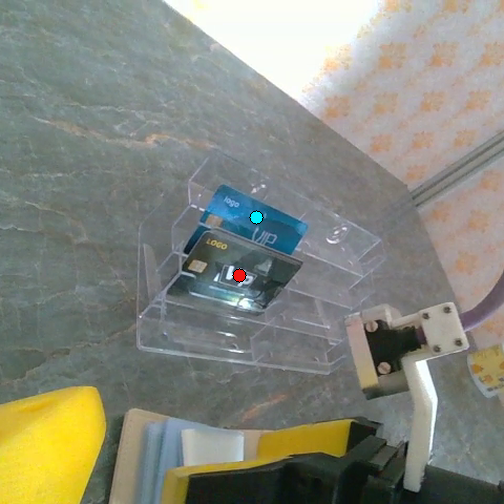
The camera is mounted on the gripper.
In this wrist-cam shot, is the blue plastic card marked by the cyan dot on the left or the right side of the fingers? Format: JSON {"result": "left"}
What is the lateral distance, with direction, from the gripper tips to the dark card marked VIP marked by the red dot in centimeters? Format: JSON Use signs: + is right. {"right_cm": -5}
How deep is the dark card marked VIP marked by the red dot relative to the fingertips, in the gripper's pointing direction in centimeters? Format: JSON {"result_cm": 19}
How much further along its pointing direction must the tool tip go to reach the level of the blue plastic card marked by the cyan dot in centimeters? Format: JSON {"result_cm": 20}
